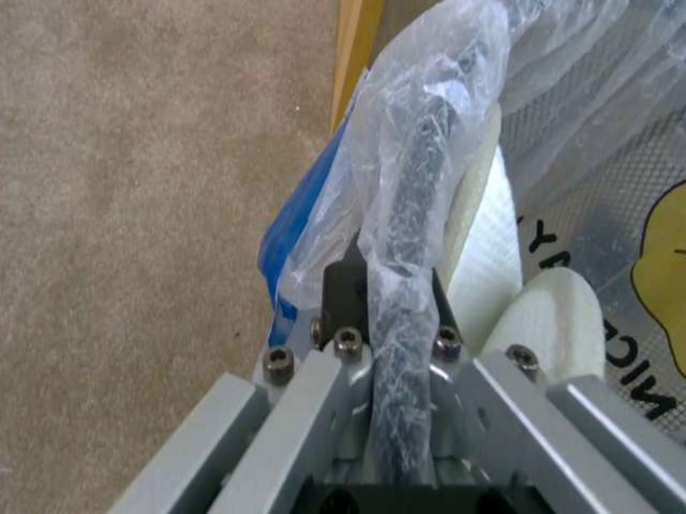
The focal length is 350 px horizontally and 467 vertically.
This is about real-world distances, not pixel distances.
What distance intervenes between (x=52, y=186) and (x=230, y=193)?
0.20m

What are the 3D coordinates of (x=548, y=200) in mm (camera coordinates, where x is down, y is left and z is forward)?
(-27, -128, 218)

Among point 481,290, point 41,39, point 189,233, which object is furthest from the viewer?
point 41,39

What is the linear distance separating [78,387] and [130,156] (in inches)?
8.65

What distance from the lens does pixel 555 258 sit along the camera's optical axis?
0.743ft

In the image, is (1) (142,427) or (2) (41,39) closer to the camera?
(1) (142,427)

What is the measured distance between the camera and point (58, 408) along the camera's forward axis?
325 mm

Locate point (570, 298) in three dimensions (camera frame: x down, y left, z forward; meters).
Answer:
(0.011, -0.084, 0.128)

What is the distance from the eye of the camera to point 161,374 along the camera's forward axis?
1.175 ft

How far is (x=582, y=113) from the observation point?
0.580ft

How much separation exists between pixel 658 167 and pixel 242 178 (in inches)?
16.56

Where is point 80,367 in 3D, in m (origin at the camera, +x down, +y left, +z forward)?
(0.081, 0.262, 0.342)

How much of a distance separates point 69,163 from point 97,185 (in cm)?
4.2

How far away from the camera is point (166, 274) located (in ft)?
1.30

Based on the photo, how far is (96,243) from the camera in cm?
39.1

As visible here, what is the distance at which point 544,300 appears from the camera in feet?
0.44

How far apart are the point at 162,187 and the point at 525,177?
0.41 m

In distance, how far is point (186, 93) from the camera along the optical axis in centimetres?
50.1

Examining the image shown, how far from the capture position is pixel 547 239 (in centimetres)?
22.7

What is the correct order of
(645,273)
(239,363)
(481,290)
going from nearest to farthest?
1. (481,290)
2. (645,273)
3. (239,363)

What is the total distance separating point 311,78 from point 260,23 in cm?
12.2

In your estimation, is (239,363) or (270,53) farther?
(270,53)

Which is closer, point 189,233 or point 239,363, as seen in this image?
point 239,363
